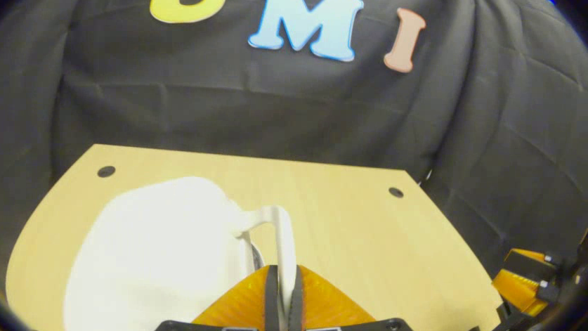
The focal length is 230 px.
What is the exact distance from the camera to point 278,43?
767 millimetres

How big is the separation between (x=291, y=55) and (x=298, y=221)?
685 millimetres

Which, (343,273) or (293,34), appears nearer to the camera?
(343,273)

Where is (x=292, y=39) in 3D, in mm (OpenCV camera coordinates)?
(0, -564, 755)

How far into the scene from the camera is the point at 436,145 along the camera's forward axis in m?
1.031

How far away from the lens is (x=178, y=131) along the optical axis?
2.908ft

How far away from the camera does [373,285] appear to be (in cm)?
39.6

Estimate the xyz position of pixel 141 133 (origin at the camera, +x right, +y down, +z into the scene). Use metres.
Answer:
(-0.703, -0.167, 0.860)

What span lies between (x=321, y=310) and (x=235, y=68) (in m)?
0.902

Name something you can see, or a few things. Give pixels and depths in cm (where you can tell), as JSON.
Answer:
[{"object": "worktop", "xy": [369, 244], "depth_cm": 50.7}, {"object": "thin white handle", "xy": [281, 237]}]

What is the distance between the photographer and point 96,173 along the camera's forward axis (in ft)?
1.611

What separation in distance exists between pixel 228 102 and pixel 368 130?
638 millimetres

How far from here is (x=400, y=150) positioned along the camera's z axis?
41.83 inches

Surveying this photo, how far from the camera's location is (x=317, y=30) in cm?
73.0

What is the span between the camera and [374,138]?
1023 millimetres

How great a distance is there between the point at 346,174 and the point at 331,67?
0.481 metres

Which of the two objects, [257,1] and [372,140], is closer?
[257,1]
